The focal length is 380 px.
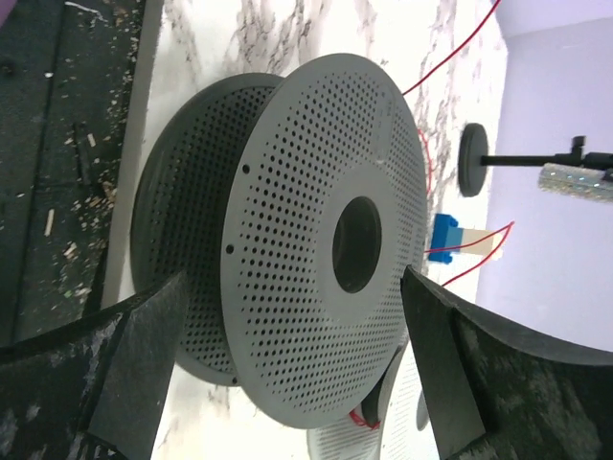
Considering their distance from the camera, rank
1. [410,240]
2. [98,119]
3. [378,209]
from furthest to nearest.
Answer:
1. [410,240]
2. [378,209]
3. [98,119]

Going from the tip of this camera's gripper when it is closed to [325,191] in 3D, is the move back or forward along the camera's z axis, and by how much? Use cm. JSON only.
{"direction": "forward", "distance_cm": 3.2}

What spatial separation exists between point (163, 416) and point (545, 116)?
794 millimetres

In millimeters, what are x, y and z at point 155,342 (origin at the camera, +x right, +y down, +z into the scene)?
(-47, 34, 116)

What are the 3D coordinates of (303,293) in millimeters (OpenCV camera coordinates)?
(-3, 28, 173)

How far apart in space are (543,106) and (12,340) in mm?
841

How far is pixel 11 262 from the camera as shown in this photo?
140 millimetres

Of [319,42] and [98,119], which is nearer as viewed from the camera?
[98,119]

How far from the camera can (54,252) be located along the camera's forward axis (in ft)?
0.523

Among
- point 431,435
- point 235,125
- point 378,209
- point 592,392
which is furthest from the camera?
point 431,435

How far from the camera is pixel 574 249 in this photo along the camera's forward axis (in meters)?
0.658

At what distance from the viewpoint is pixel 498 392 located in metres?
0.074

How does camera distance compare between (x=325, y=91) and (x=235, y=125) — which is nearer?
(x=325, y=91)

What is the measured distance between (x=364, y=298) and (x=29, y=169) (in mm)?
172

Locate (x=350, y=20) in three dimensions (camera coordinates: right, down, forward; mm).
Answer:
(33, -168, 296)

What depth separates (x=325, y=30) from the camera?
0.272 m

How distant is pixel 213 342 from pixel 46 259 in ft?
0.304

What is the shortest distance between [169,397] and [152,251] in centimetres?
8.2

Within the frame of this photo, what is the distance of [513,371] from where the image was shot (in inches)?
2.68

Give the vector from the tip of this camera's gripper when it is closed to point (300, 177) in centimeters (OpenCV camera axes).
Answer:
(0.2, -4.4, 1.7)

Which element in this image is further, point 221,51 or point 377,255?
point 377,255

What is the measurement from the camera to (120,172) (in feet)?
0.581

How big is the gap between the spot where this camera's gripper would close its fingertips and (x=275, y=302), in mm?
16

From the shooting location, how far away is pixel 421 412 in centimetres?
34.6

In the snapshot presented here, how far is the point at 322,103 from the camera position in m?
0.171

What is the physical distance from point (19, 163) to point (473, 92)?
1.981 ft

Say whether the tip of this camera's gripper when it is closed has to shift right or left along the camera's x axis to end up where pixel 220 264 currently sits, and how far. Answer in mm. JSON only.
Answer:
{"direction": "left", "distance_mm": 25}
